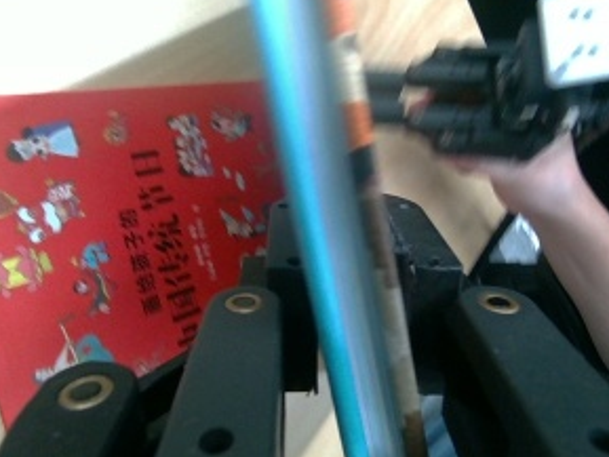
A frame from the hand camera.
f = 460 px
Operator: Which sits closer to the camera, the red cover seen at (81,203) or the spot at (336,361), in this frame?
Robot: The spot at (336,361)
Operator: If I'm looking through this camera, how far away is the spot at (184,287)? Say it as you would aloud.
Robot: Twenty-four centimetres
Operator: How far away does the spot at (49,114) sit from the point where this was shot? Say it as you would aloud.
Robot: Twenty-one centimetres
